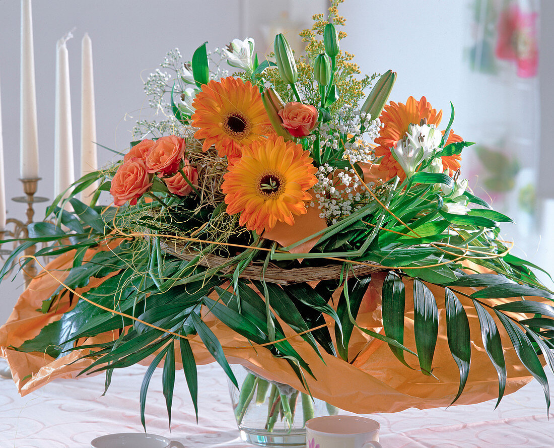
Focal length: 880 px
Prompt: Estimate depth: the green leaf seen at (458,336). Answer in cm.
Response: Around 86.3 cm.

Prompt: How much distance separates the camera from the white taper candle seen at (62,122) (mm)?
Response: It's roughly 1351 mm from the lens.

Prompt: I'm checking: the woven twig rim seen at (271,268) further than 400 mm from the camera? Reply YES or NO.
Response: YES

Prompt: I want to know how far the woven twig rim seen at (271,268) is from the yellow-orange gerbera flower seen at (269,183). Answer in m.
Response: Close to 0.092 m.

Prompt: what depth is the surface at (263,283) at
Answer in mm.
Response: Somewhere near 876 mm.

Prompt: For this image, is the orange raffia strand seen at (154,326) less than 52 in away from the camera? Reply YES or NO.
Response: YES

